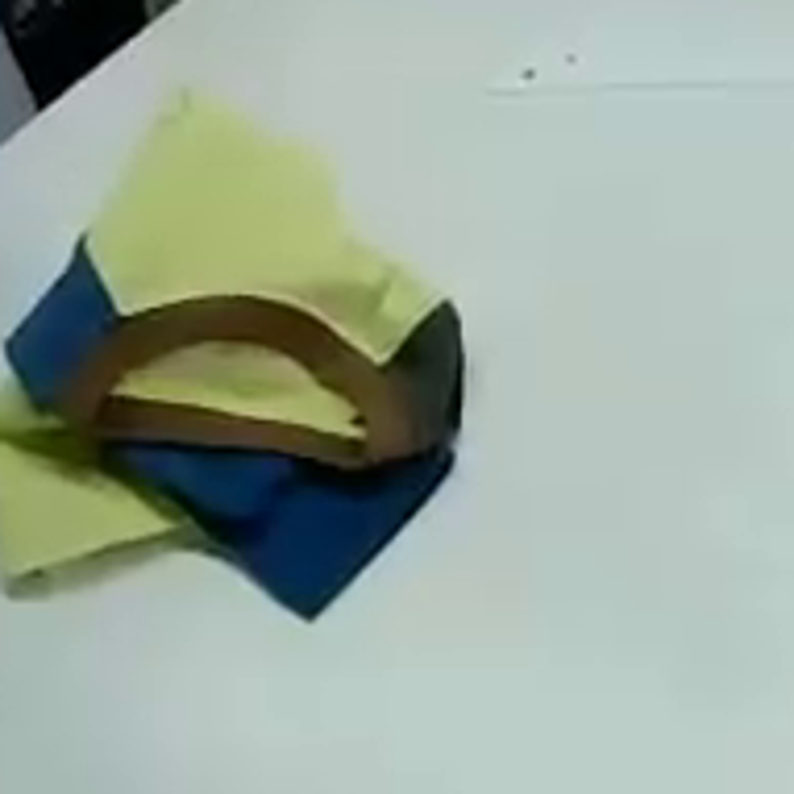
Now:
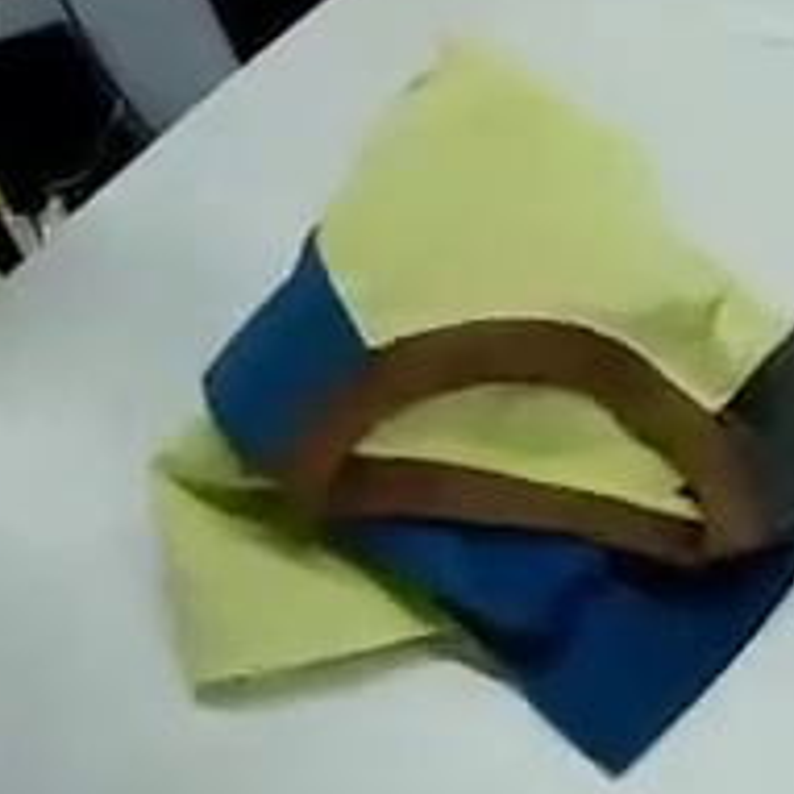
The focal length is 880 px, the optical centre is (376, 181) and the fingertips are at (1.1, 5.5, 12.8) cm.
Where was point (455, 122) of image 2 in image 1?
[188, 155]
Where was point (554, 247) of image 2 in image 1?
[261, 245]
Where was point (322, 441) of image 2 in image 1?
[90, 386]
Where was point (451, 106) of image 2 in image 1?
[186, 142]
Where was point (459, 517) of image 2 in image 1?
[190, 441]
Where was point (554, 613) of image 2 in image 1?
[260, 506]
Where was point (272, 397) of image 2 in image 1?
[54, 355]
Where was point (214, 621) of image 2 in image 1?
[15, 531]
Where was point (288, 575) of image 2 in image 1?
[70, 493]
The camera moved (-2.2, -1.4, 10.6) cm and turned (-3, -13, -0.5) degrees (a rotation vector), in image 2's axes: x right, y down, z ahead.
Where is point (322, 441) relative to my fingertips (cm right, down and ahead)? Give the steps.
Match in image 1: (90, 386)
Lens distortion: noticeable, but triangulation still works here
Corrected for the turn = (90, 386) rotated by (3, 13, 0.5) degrees = (299, 328)
Parallax in y = 328 - 441 = -113 px
Pixels from centre = 328 - 181 = 147 px
Depth = (focal length * move down - pixels from centre * move ahead) / parallax = (880 * (-1.4) - 147 * 10.6) / (-113) = (-1232 - 1558.2) / (-113) = -2790.2 / (-113) = 24.7 cm
Right of the camera: about -1.6 cm
Down from the camera: about 7.5 cm
Offset = (right, down, depth) - fingertips = (-1.6, 7.5, 24.7) - (1.1, 5.5, 12.8) = (-2.7, 2.0, 11.9) cm
Between the fingers? no
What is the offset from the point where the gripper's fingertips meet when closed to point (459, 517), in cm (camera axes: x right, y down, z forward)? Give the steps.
Match in image 1: (190, 441)
Lens distortion: noticeable, but triangulation still works here
Corrected for the turn = (190, 441) rotated by (3, 13, 0.5) degrees = (392, 386)
Parallax in y = 386 - 517 = -131 px
Pixels from centre = 386 - 181 = 205 px
Depth = (focal length * move down - pixels from centre * move ahead) / parallax = (880 * (-1.4) - 205 * 10.6) / (-131) = (-1232 - 2173) / (-131) = -3405 / (-131) = 26.0 cm
Right of the camera: about 2.6 cm
Down from the camera: about 10.5 cm
Offset = (right, down, depth) - fingertips = (2.6, 10.5, 26.0) - (1.1, 5.5, 12.8) = (1.5, 5.0, 13.2) cm
Between the fingers? no
